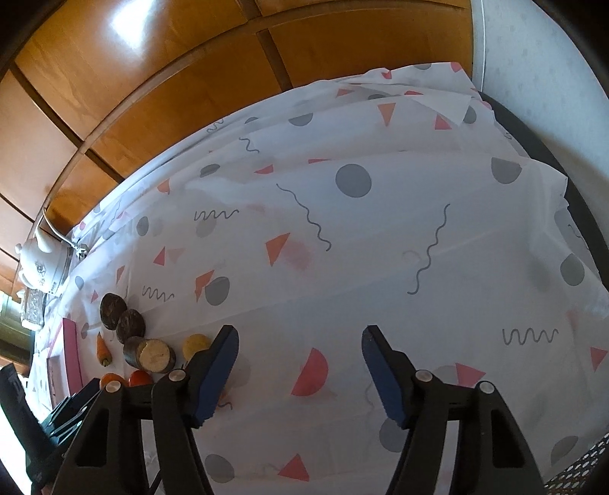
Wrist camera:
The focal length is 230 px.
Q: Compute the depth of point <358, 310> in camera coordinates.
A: 17 centimeters
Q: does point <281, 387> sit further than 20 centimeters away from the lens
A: No
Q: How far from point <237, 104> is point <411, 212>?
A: 32 centimeters
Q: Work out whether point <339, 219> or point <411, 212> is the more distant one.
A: Point <339, 219>
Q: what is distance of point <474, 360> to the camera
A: 13 centimeters
